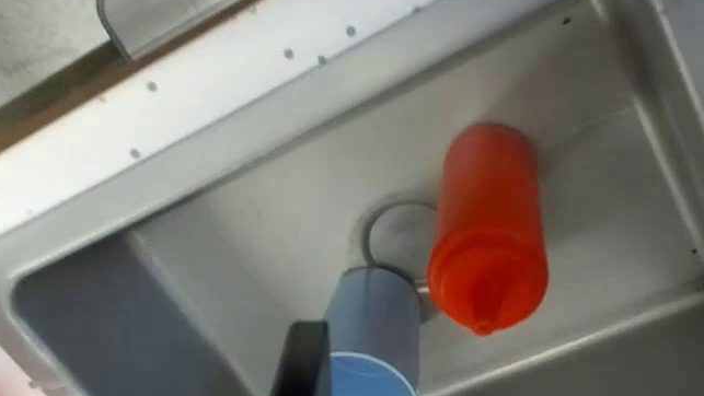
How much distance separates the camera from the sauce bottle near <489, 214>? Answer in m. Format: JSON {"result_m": 0.241}
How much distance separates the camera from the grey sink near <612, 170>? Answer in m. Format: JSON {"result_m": 0.299}
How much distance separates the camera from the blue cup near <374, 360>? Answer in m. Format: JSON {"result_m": 0.279}
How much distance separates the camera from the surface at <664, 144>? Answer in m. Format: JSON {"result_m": 0.288}
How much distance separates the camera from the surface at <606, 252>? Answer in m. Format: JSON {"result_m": 0.313}
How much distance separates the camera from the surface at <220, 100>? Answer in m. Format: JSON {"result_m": 0.242}
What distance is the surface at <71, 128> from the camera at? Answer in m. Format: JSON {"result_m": 0.255}
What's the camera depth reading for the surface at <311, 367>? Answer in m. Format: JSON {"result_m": 0.134}
